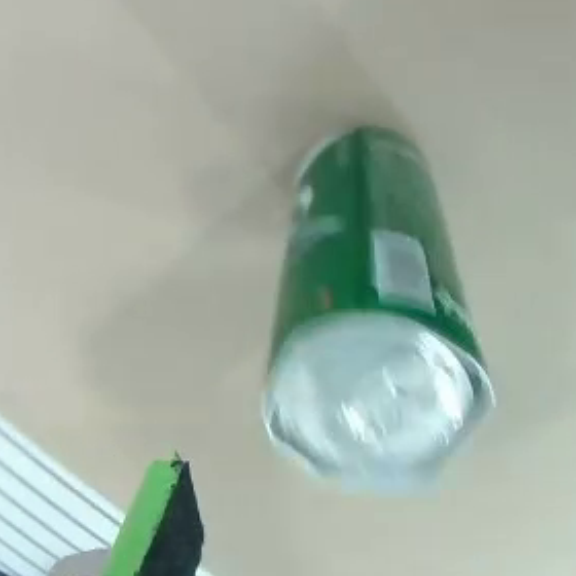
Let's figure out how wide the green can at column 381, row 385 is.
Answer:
Something like 4.6 centimetres.
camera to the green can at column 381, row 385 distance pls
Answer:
About 16.1 centimetres.
